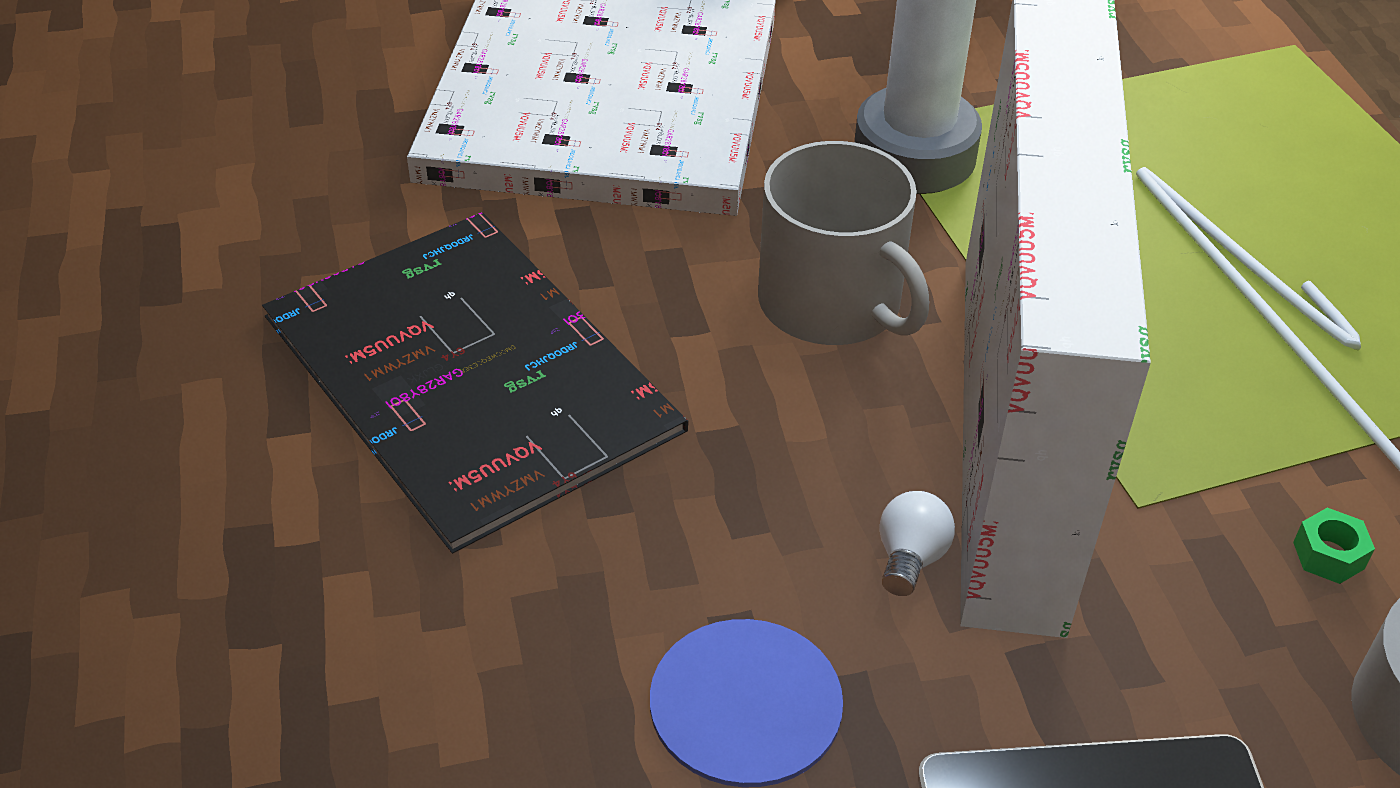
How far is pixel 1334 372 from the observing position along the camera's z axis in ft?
3.070

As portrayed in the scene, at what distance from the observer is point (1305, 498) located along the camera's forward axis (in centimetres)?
87.0

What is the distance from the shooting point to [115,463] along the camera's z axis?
2.861 feet

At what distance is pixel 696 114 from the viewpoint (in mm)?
1065

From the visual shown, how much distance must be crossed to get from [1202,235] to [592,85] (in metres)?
0.406

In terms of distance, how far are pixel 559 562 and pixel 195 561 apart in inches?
7.29

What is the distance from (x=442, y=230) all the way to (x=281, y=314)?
0.115 metres

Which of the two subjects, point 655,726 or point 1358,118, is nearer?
point 655,726

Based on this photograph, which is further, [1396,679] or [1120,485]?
[1120,485]

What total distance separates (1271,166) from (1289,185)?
0.021 m

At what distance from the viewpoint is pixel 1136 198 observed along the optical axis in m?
1.045

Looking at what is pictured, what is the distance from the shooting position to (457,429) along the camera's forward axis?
0.881 meters

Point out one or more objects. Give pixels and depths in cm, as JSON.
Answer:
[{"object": "book", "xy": [472, 378], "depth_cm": 90.9}]

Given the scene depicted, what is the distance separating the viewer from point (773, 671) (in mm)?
781

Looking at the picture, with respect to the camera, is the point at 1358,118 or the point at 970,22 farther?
the point at 1358,118

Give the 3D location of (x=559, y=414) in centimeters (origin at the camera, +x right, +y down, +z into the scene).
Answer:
(-7.7, 1.1, 89.0)

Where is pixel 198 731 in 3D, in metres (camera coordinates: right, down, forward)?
(-0.234, 0.157, 0.757)

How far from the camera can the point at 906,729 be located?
30.09 inches
